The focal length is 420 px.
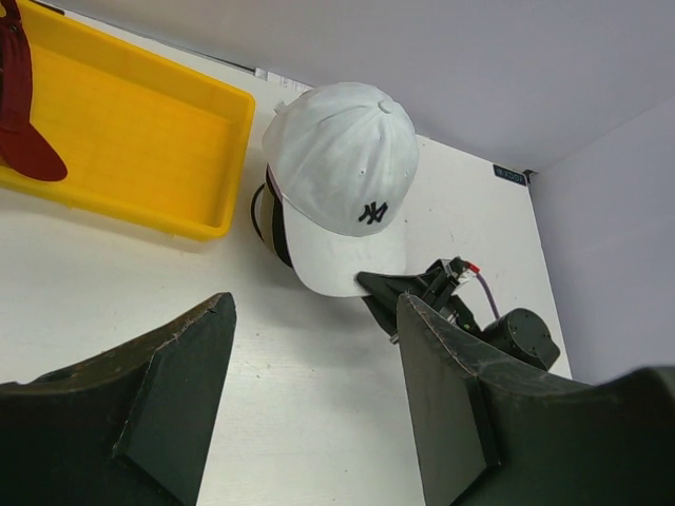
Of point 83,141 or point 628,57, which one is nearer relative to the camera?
point 83,141

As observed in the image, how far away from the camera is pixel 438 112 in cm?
85.3

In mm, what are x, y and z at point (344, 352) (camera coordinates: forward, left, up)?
(621, -22, -143)

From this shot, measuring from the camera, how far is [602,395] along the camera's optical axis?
4.1 centimetres

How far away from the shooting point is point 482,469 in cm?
6.7

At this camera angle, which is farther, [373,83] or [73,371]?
[373,83]

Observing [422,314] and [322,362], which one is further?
[322,362]

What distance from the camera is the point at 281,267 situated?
2.046ft

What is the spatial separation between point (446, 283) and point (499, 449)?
0.486 metres

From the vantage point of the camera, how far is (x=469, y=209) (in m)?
0.873

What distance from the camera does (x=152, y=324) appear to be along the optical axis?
51.4 cm

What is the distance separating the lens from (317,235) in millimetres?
500

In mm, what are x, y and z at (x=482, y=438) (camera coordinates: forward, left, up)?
(66, -25, -29)

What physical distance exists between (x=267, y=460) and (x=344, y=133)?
406 millimetres

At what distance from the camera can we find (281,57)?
727 mm

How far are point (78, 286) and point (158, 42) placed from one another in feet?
1.403

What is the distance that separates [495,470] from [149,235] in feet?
1.827
